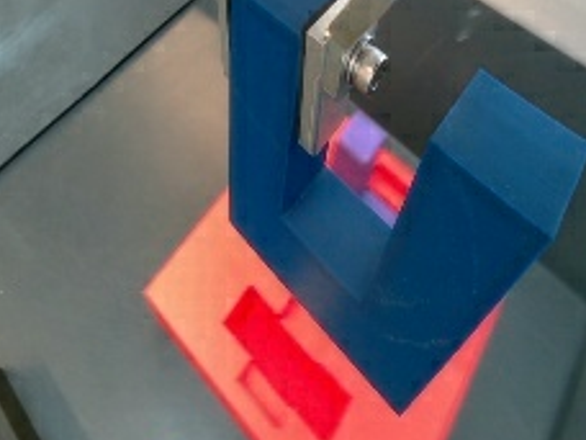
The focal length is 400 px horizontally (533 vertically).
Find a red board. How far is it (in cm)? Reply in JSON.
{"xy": [319, 423], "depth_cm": 29.8}
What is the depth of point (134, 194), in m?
0.435
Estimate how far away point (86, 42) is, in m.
0.483
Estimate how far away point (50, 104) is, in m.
0.463
